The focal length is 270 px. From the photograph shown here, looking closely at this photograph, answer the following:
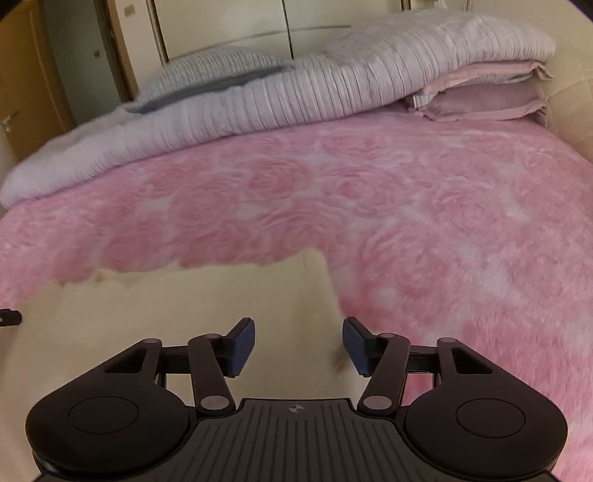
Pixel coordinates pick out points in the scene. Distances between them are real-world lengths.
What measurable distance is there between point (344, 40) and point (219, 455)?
3.002 feet

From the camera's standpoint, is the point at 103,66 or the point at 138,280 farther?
the point at 103,66

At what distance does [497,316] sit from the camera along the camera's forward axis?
0.591 ft

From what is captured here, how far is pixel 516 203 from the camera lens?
0.27 metres

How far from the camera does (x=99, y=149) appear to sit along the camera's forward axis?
0.50m

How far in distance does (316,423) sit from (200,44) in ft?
5.74

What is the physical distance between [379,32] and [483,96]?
0.28 metres

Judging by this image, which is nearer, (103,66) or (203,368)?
(203,368)

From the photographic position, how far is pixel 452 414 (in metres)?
0.05

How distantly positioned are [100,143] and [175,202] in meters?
0.35

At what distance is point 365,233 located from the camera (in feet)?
0.89

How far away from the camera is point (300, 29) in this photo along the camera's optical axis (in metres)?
1.12

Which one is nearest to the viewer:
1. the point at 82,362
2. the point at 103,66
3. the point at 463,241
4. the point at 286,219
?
the point at 82,362

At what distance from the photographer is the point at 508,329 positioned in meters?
0.17

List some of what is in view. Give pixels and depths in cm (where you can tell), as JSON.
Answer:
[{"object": "grey checked pillow", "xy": [211, 70], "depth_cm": 49.9}, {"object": "rolled lilac duvet", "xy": [296, 96], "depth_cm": 44.8}, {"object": "cream headboard", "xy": [230, 22]}]

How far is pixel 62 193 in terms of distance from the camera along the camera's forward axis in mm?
531

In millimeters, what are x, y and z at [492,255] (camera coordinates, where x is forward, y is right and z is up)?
(225, 198, 9)

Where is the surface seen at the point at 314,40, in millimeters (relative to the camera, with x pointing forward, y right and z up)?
(1176, 123, 1230)
